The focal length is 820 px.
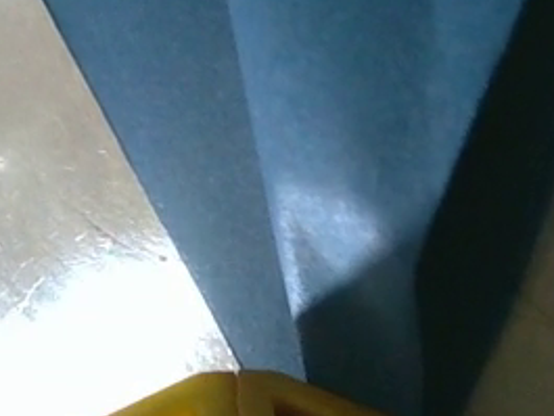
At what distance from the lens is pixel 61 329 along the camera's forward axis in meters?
0.146

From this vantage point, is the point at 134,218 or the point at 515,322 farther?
the point at 134,218

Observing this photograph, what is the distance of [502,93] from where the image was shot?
61 millimetres

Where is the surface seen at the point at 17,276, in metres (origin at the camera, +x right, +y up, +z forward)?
(-0.048, -0.013, 0.150)

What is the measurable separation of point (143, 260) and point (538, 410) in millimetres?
57

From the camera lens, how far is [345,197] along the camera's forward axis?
0.078 m

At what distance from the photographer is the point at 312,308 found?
89mm

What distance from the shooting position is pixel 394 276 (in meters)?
0.079

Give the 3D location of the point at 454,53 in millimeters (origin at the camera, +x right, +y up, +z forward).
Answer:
(13, 12, 62)

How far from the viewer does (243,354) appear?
0.106m

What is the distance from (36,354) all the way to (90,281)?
0.139 ft

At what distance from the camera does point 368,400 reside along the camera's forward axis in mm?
89

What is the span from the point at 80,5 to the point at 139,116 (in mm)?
15

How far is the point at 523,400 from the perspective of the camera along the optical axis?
7.6 centimetres

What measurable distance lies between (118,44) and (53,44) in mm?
15

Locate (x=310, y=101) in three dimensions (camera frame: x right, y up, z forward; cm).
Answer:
(0.3, 1.0, 7.5)

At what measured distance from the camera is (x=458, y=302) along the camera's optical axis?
75 millimetres

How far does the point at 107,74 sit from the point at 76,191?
2.6 cm

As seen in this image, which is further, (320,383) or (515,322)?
(320,383)

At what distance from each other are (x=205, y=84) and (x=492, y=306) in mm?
36

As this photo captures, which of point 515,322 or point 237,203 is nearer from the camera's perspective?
point 515,322
